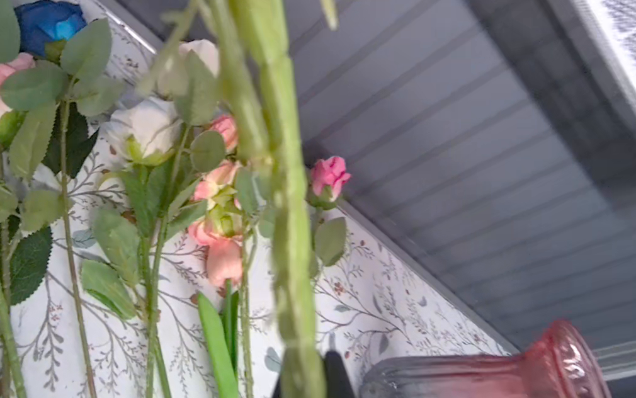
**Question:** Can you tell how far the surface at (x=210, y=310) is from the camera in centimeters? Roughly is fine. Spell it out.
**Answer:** thirty-four centimetres

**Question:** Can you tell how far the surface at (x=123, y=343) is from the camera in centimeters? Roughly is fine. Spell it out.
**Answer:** thirty-two centimetres

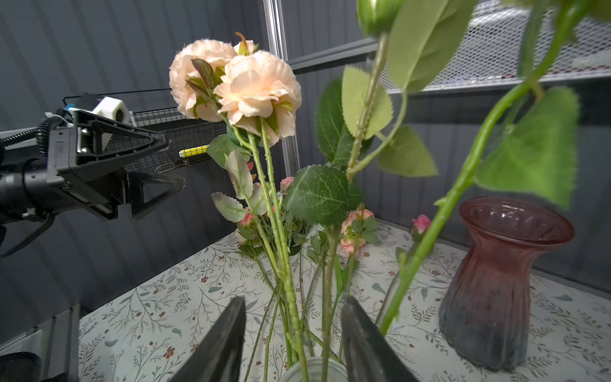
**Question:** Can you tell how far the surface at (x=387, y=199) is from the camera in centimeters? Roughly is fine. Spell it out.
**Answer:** sixty-six centimetres

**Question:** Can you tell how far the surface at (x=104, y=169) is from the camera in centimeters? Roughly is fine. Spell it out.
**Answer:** twenty centimetres

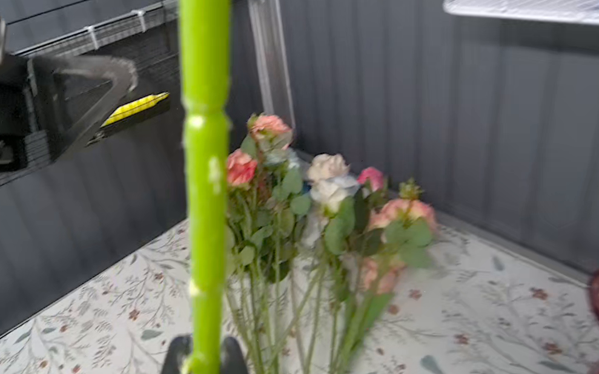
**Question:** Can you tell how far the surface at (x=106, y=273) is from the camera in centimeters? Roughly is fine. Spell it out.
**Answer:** seventy centimetres

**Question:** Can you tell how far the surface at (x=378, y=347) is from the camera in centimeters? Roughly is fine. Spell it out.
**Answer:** fifty-eight centimetres

